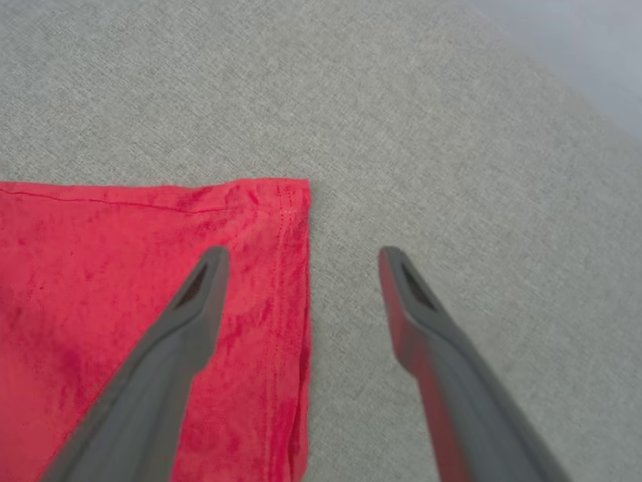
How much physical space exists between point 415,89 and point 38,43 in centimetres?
22.8

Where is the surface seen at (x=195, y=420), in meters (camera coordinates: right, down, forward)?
(-0.066, 0.094, 0.194)

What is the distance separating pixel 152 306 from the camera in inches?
7.67

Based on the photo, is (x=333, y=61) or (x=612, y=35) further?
(x=612, y=35)

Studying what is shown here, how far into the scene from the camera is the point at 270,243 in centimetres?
20.8

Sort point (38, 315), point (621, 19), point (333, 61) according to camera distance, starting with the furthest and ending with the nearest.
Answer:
point (621, 19), point (333, 61), point (38, 315)

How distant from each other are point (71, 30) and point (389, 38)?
0.195 m

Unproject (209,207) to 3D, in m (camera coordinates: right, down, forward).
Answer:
(-0.062, -0.019, 0.205)

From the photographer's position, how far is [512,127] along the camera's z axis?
0.255m

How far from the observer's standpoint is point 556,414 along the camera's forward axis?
0.761 feet

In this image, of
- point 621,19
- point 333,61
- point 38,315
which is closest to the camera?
point 38,315

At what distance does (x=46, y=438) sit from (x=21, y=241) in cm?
10.2

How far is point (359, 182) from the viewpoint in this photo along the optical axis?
0.737 feet

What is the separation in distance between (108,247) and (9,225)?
0.054 metres

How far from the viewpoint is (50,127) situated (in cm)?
19.8

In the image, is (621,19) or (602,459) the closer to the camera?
(602,459)

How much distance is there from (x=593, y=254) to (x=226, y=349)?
0.238 meters

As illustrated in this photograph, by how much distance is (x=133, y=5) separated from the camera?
0.709 feet

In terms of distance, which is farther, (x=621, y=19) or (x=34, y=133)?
(x=621, y=19)

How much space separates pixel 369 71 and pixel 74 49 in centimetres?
17.6

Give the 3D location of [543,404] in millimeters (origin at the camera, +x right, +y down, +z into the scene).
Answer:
(132, 97, 230)

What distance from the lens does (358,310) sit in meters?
0.215

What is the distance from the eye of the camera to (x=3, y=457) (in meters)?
0.174
